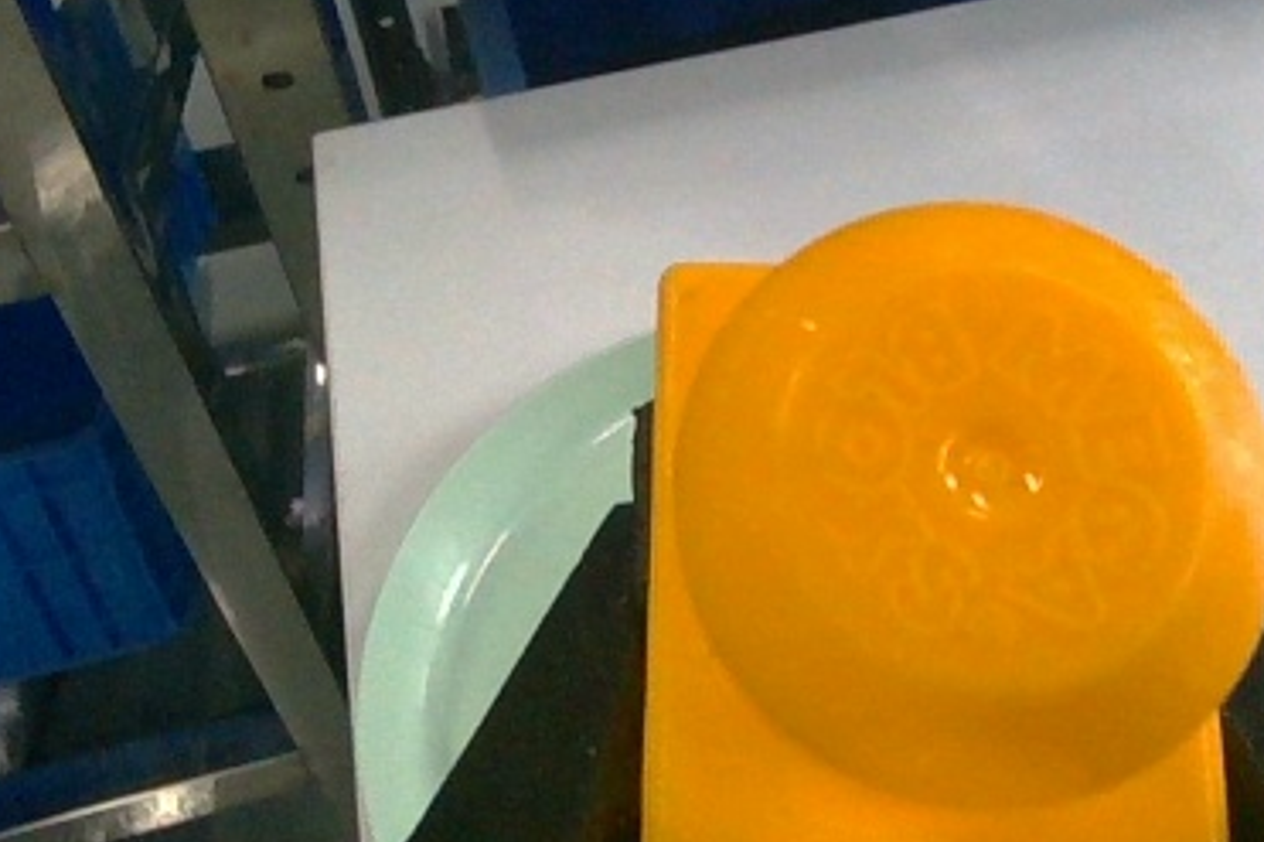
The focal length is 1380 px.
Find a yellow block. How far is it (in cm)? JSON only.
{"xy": [969, 519], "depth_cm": 6.2}
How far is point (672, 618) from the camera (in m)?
0.07
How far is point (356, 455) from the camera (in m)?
0.35
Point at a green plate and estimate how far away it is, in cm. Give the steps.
Pixel: (492, 547)
Opposite edges: (358, 759), (630, 342)
Apparent span = √((630 - 358)² + (759 - 342)²) = 498 px
Actual span ≈ 11.5 cm
Depth = focal length × actual span / apparent span = 1380 × 11.5 / 498 = 31.9 cm
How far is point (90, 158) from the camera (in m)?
0.53
